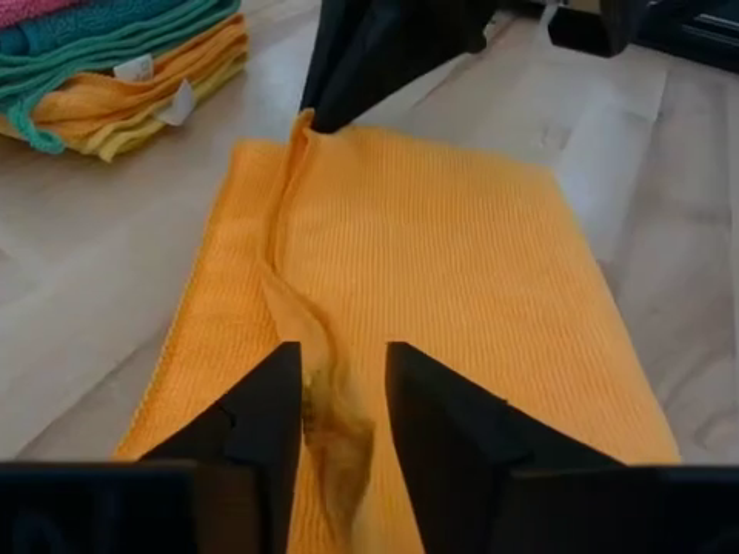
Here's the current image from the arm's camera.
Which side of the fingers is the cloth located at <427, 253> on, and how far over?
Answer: 0.043m to the right
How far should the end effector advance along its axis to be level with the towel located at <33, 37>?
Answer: 0.142m
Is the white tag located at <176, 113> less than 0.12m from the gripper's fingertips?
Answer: no
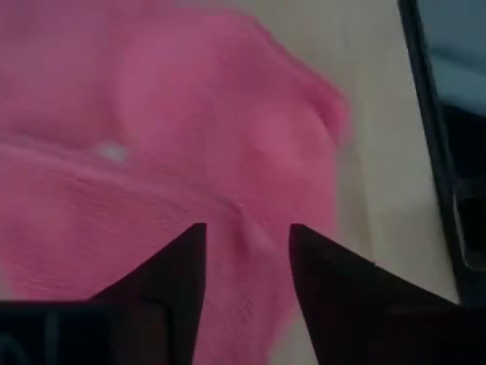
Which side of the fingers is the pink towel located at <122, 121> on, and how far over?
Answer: 0.060m to the left
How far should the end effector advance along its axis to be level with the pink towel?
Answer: 0.064m
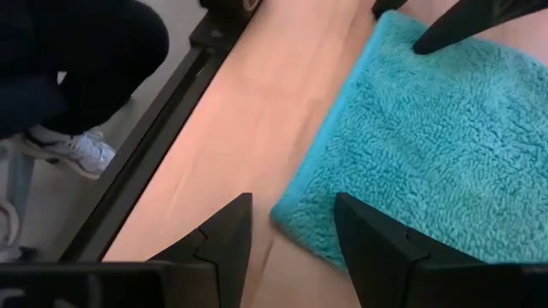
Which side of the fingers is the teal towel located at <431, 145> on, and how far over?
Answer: 0.063m to the right
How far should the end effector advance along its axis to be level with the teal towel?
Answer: 0.026m
